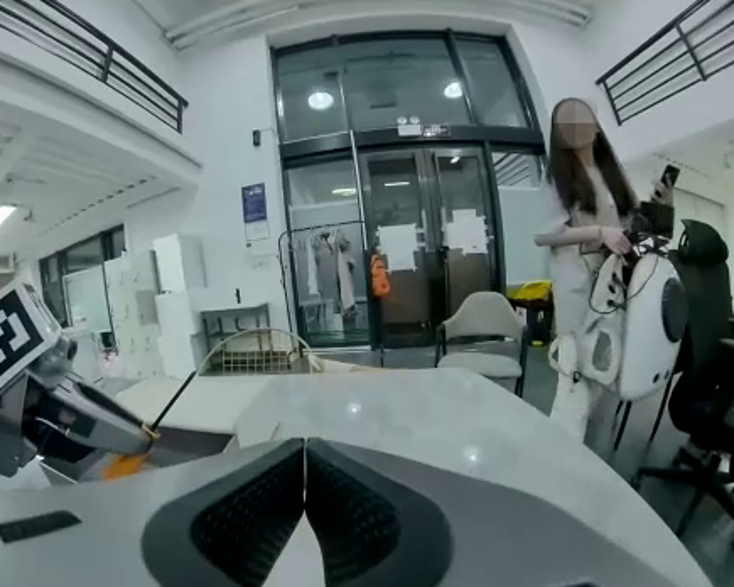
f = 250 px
Out of pixel column 245, row 112 and pixel column 151, row 125, closest to the camera is pixel column 151, row 125.
The distance from the camera to pixel column 228, row 122 is 8.4 ft.
The straight-line distance between pixel column 110, row 216 and pixel column 151, row 125 is 6.5 ft.
Seen from the camera, pixel column 73, row 284 lies at a depth of 9.0 ft.
Pixel column 409, row 159 sits 9.7 ft from the camera.
